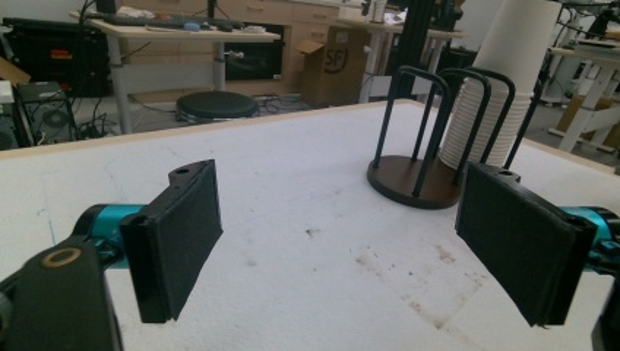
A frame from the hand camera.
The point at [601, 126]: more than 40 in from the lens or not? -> Yes.
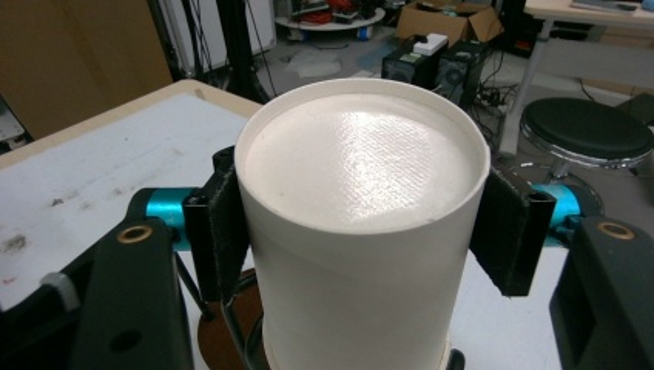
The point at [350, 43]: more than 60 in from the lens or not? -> Yes.
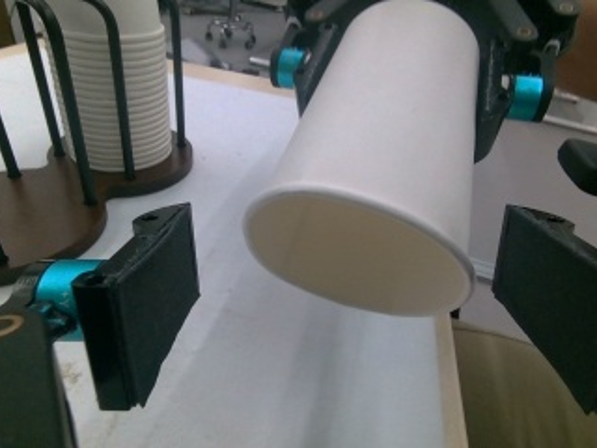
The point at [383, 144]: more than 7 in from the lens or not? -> No.
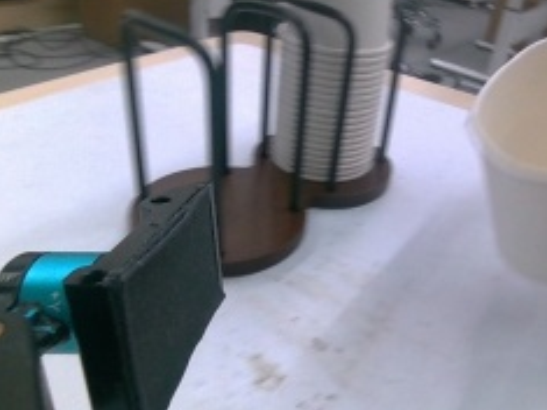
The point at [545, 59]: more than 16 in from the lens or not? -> No.
